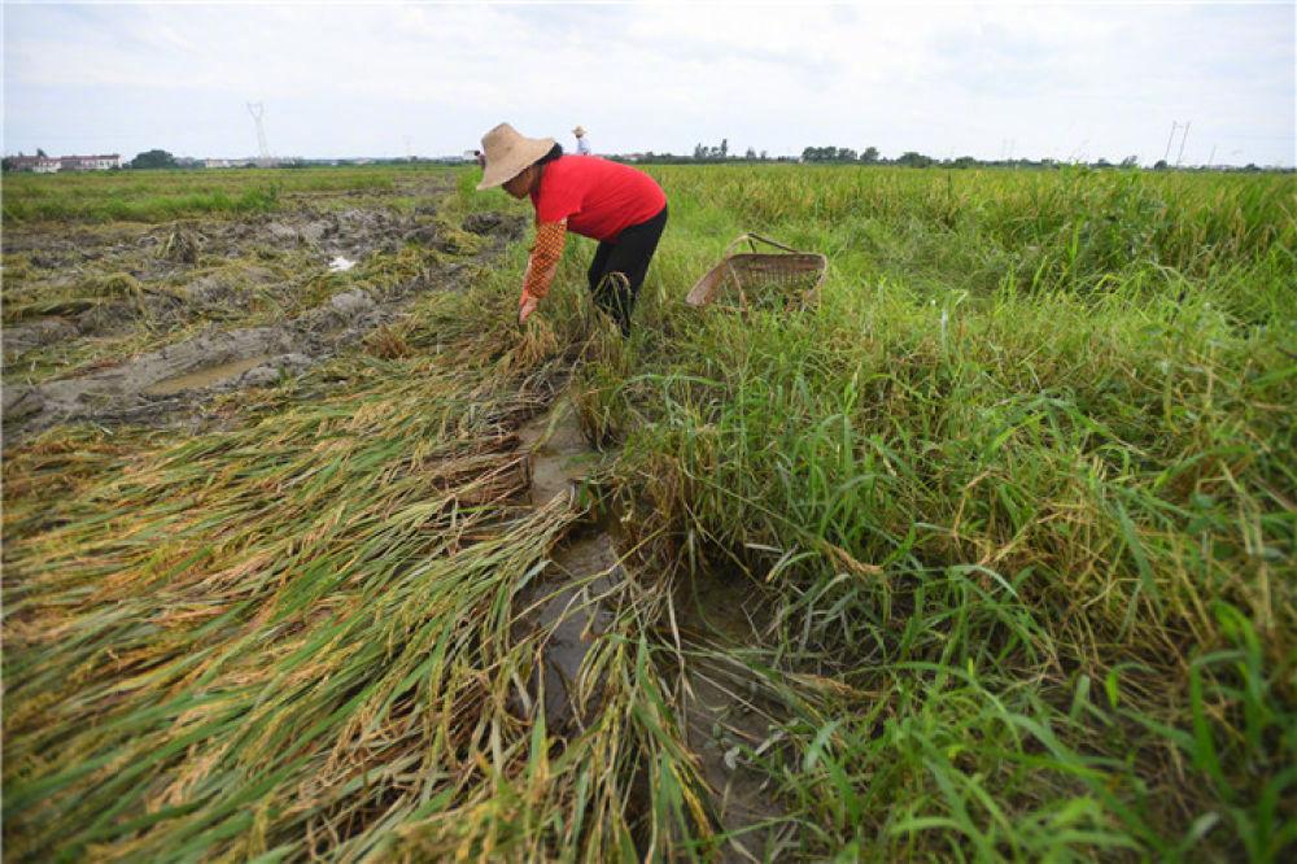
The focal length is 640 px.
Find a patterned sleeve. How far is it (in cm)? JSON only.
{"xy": [545, 257], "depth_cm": 256.9}
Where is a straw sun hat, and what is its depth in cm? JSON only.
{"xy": [510, 155], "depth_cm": 253.4}
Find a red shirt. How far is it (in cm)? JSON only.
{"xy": [595, 196], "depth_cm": 277.4}
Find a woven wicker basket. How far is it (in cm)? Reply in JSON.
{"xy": [761, 278], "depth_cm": 282.3}
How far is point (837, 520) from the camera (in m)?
1.588
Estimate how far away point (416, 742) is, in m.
1.368
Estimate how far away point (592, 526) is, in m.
1.923
